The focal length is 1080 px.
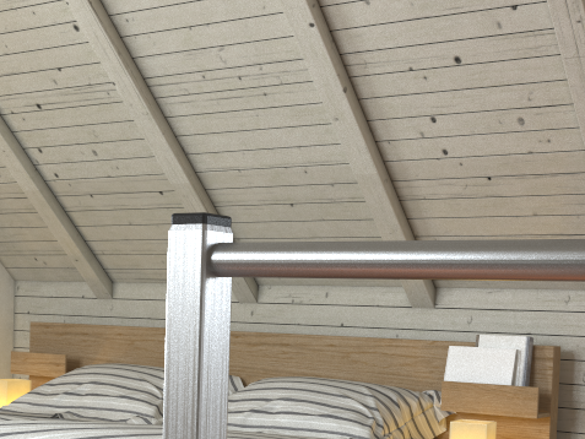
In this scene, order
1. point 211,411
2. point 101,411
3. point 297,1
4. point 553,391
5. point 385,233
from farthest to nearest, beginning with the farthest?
point 101,411 > point 385,233 > point 553,391 > point 297,1 > point 211,411

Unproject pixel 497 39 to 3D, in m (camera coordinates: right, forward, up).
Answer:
(0.43, 2.34, 0.37)

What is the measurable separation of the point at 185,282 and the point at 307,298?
2.46 m

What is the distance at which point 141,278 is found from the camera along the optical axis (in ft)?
11.6

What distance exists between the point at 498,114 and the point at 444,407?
743 mm

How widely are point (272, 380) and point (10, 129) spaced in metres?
1.13

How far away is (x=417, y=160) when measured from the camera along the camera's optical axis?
267 centimetres

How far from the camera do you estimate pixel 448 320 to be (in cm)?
291

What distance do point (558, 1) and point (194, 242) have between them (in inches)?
63.7

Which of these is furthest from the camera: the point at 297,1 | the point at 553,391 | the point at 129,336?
the point at 129,336

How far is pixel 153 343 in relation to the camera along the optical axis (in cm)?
336

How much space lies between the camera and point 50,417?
120 inches

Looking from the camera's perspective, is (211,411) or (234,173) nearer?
(211,411)

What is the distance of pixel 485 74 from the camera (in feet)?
7.92

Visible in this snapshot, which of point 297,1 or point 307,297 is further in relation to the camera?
point 307,297

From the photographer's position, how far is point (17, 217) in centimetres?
361

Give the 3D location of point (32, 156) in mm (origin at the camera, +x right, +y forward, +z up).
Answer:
(-786, 3340, 185)

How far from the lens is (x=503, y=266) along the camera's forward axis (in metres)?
0.61

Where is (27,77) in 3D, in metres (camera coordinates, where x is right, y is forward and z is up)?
(-0.74, 3.10, 0.39)

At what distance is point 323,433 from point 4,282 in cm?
171

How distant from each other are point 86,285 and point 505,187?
1661 millimetres

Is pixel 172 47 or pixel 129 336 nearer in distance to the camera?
pixel 172 47

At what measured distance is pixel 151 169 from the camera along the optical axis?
3.14 meters
